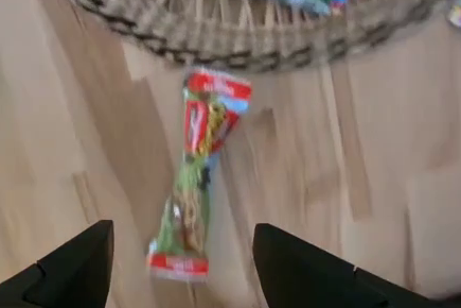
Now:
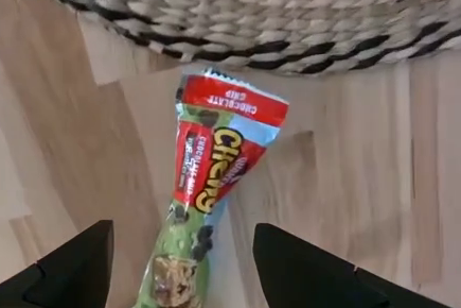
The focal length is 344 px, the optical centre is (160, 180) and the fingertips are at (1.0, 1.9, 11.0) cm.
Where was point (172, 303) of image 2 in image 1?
[185, 225]
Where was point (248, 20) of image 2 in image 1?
[225, 38]
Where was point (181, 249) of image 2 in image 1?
[190, 183]
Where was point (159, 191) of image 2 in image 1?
[173, 150]
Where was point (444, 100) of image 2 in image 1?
[355, 88]
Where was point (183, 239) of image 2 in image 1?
[192, 176]
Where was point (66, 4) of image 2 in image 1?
[114, 32]
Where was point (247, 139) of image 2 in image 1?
[228, 109]
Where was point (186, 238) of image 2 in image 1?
[193, 175]
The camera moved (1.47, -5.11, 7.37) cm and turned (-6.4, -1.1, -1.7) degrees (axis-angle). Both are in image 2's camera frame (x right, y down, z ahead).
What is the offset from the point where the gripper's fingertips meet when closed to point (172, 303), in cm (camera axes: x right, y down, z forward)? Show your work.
In image 1: (185, 225)
Lens distortion: small
Corrected for the turn = (185, 225) rotated by (6.4, 1.1, 1.7) degrees = (191, 187)
Parallax in y = 187 - 303 = -116 px
Pixels from centre = 187 - 180 = 7 px
Depth = (focal length × move down - pixels from centre × move ahead) / parallax = (344 × (-5.11) - 7 × 7.37) / (-116) = (-1757.84 - 51.59) / (-116) = -1809.43 / (-116) = 15.6 cm
Right of the camera = (x - centre x) × depth / focal length = (172 - 160) × 15.6 / 344 = 0.5 cm
Down from the camera = (y - centre y) × depth / focal length = (303 - 180) × 15.6 / 344 = 5.6 cm
From the fingertips = (right, down, depth) - fingertips = (0.5, 5.6, 15.6) - (1.0, 1.9, 11.0) = (-0.5, 3.7, 4.6) cm
Between the fingers? no
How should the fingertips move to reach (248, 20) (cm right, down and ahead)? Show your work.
In image 1: (225, 38)
Lens distortion: small
Corrected for the turn = (225, 38) rotated by (6.4, 1.1, 1.7) degrees = (241, -8)
Parallax in y = -8 - 20 = -28 px
Pixels from centre = -8 - 180 = -188 px
Depth = (focal length × move down - pixels from centre × move ahead) / parallax = (344 × (-5.11) - (-188) × 7.37) / (-28) = (-1757.84 - (-1385.56)) / (-28) = -372.28 / (-28) = 13.3 cm
Right of the camera = (x - centre x) × depth / focal length = (248 - 160) × 13.3 / 344 = 3.4 cm
Down from the camera = (y - centre y) × depth / focal length = (20 - 180) × 13.3 / 344 = -6.2 cm
From the fingertips = (right, down, depth) - fingertips = (3.4, -6.2, 13.3) - (1.0, 1.9, 11.0) = (2.4, -8.1, 2.3) cm
Between the fingers? no
